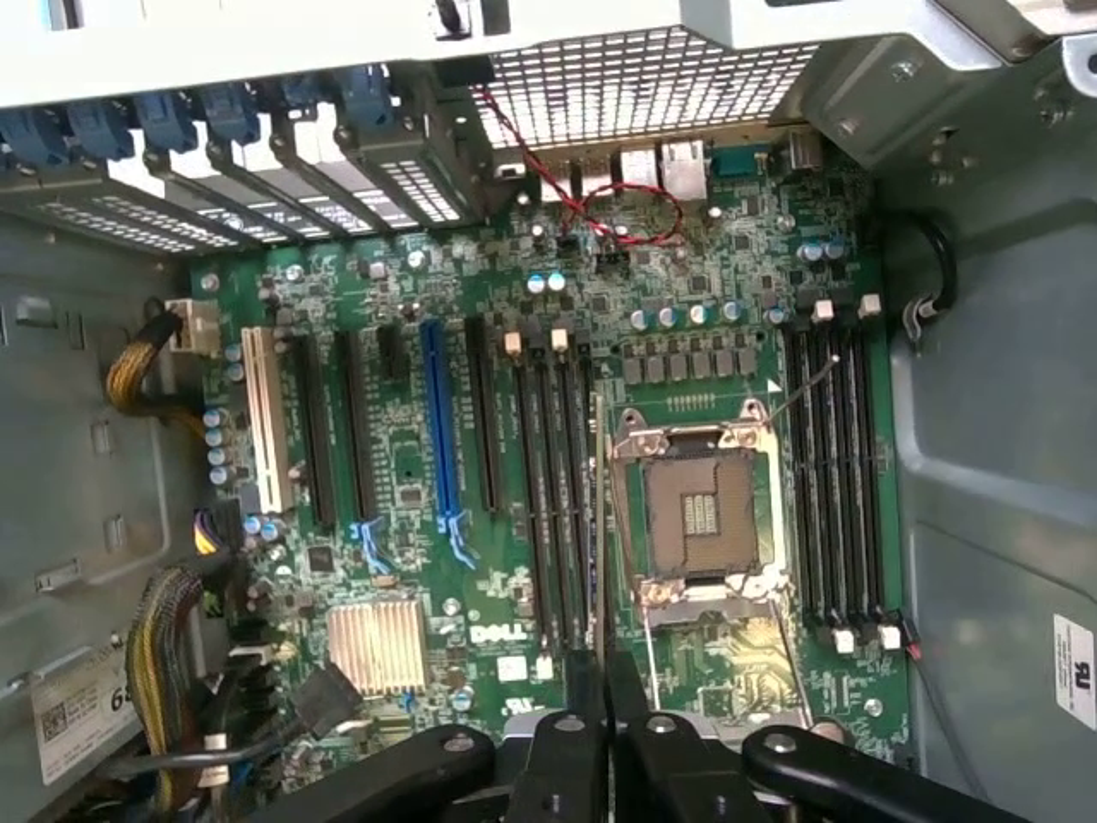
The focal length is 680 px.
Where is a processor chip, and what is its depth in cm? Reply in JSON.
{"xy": [703, 532], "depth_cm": 31.5}
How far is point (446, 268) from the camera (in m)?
0.316
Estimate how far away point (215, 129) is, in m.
0.199
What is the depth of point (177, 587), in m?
0.250
